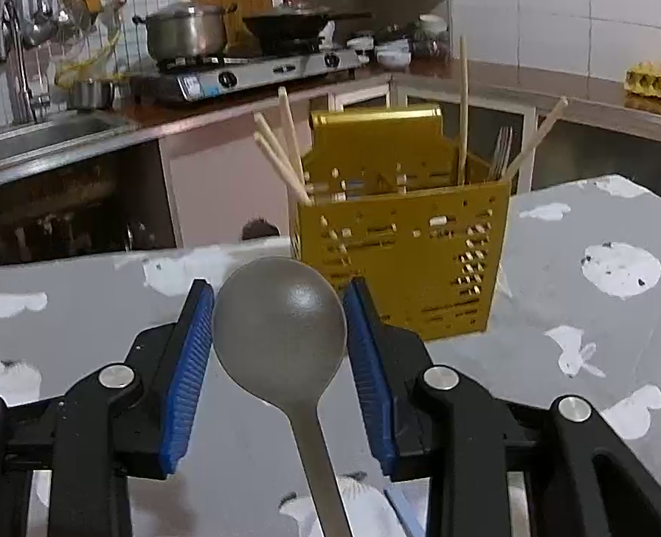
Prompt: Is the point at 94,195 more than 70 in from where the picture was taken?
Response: no

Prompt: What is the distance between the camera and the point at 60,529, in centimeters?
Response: about 4.5 cm

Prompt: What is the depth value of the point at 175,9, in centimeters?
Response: about 106.8 cm

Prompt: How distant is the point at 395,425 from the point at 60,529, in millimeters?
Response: about 55 mm

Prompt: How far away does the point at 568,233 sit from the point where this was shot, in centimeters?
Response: about 47.6 cm

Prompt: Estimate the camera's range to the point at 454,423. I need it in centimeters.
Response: about 7.1 cm

